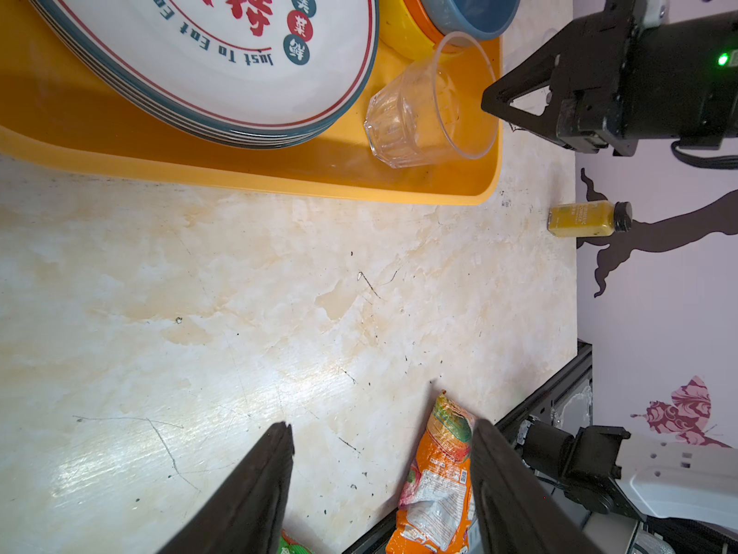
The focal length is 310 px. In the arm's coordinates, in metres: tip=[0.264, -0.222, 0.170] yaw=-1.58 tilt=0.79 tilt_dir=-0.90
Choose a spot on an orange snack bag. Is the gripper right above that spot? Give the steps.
Orange snack bag: pixel (436, 510)
Where the gripper would land: (233, 341)
Error right in the picture ≈ 0.194 m
Error up in the picture ≈ -0.191 m
Picture right, in the arm's axes = (cos(yaw), sin(yaw)) = (cos(-1.58), sin(-1.58)) = (-0.009, -1.000)
Picture up, in the arm's axes = (-sin(yaw), cos(yaw)) = (1.000, -0.009)
Move = error right × picture right + error up × picture up = 0.194 × (-0.009, -1.000) + (-0.191) × (1.000, -0.009) = (-0.193, -0.192) m
Goal = tip + move = (0.264, -0.222) + (-0.193, -0.192) = (0.071, -0.414) m
Distance to move = √((-0.193)² + (-0.192)²) = 0.272 m
Lined up (within 0.02 m)? 0.272 ≥ 0.02, so no
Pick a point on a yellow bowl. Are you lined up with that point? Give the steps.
Yellow bowl: pixel (402, 33)
Where the gripper would land: (233, 341)
Error right in the picture ≈ 0.112 m
Error up in the picture ≈ 0.223 m
Picture right, in the arm's axes = (cos(yaw), sin(yaw)) = (cos(-1.58), sin(-1.58)) = (-0.009, -1.000)
Picture up, in the arm's axes = (-sin(yaw), cos(yaw)) = (1.000, -0.009)
Move = error right × picture right + error up × picture up = 0.112 × (-0.009, -1.000) + 0.223 × (1.000, -0.009) = (0.222, -0.114) m
Goal = tip + move = (0.264, -0.222) + (0.222, -0.114) = (0.486, -0.336) m
Distance to move = √(0.222² + (-0.114)²) = 0.250 m
Lined up (within 0.02 m)? 0.250 ≥ 0.02, so no
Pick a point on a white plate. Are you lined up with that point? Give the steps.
White plate: pixel (276, 83)
Where the gripper would land: (233, 341)
Error right in the picture ≈ 0.017 m
Error up in the picture ≈ 0.161 m
Picture right, in the arm's axes = (cos(yaw), sin(yaw)) = (cos(-1.58), sin(-1.58)) = (-0.009, -1.000)
Picture up, in the arm's axes = (-sin(yaw), cos(yaw)) = (1.000, -0.009)
Move = error right × picture right + error up × picture up = 0.017 × (-0.009, -1.000) + 0.161 × (1.000, -0.009) = (0.161, -0.018) m
Goal = tip + move = (0.264, -0.222) + (0.161, -0.018) = (0.425, -0.240) m
Distance to move = √(0.161² + (-0.018)²) = 0.162 m
Lined up (within 0.02 m)? 0.162 ≥ 0.02, so no
